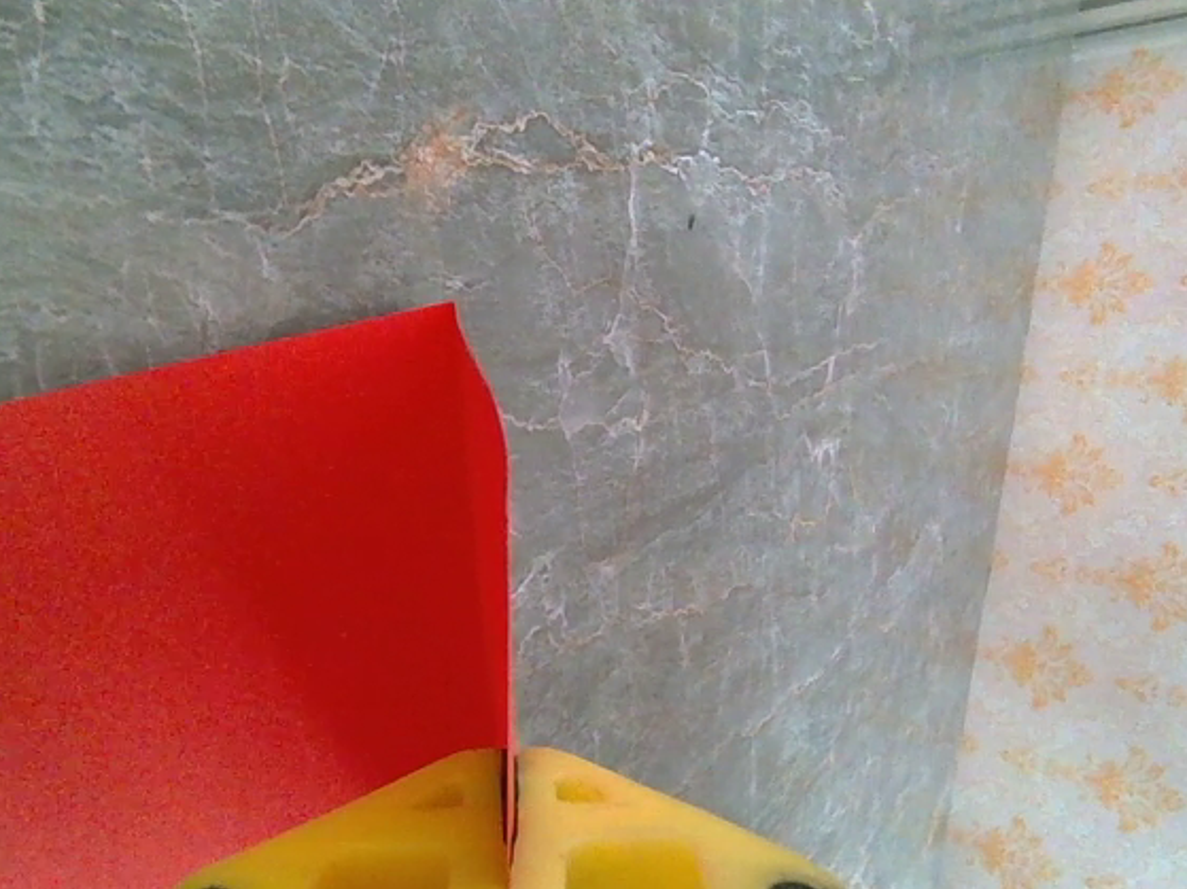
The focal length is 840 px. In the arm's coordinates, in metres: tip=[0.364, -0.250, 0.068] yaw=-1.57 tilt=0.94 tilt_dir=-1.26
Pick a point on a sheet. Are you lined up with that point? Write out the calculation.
Sheet: at (185, 650)
Spot straight below the gripper: (280, 688)
Offset right in the image ≈ -0.013 m
Offset up in the image ≈ 0.009 m
Image right, in the arm's axes = (cos(yaw), sin(yaw)) = (cos(-1.57), sin(-1.57)) = (0.001, -1.000)
Image up, in the arm's axes = (-sin(yaw), cos(yaw)) = (1.000, 0.001)
Move = offset right · image right + offset up · image up = -0.013 · (0.001, -1.000) + 0.009 · (1.000, 0.001) = (0.009, 0.013) m
Target = tip + move = (0.364, -0.250) + (0.009, 0.013) = (0.373, -0.237) m
Length of the move = √(0.009² + 0.013²) = 0.016 m
Lined up (within 0.02 m)? 0.016 < 0.02, so yes
